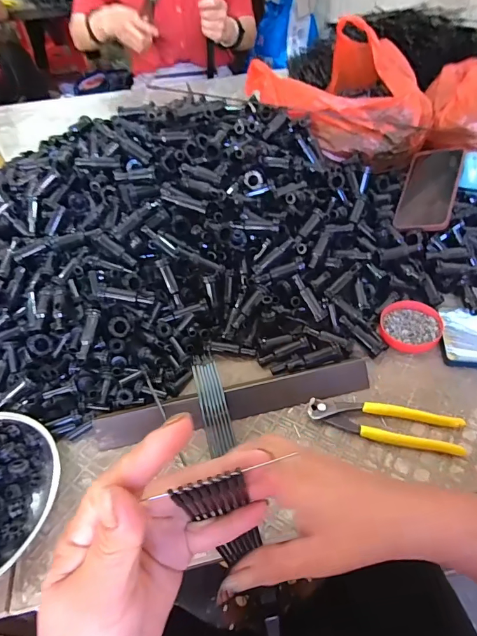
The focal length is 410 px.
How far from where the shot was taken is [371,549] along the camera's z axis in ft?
0.73

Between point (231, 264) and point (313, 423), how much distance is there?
0.823 feet

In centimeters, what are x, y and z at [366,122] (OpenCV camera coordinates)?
(21.1, -31.2, 69.0)

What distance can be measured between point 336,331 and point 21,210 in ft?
1.68

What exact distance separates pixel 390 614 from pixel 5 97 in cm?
234.6

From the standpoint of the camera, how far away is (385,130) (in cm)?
67.6

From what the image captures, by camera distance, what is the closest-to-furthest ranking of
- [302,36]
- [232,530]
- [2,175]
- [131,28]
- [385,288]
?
[232,530]
[385,288]
[2,175]
[131,28]
[302,36]

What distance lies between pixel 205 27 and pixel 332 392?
1188mm

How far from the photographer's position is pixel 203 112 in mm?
649

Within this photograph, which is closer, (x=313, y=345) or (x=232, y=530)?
(x=232, y=530)

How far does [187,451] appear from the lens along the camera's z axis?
439 millimetres

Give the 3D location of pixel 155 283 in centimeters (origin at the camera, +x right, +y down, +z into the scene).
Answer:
(-10.8, -4.1, 55.8)

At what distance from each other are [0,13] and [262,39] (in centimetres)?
119.2

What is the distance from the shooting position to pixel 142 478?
0.17m

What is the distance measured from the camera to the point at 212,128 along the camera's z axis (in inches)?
25.38

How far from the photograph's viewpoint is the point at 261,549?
0.763 feet

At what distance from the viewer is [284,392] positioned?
0.47 m

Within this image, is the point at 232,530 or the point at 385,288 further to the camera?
the point at 385,288

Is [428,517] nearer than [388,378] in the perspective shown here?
Yes

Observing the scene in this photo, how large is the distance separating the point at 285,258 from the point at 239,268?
65 mm

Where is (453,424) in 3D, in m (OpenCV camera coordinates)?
(0.236, 0.118, 0.419)

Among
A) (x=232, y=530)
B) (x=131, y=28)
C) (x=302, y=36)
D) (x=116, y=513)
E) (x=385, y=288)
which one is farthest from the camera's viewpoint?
(x=302, y=36)

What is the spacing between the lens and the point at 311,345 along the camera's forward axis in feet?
1.70
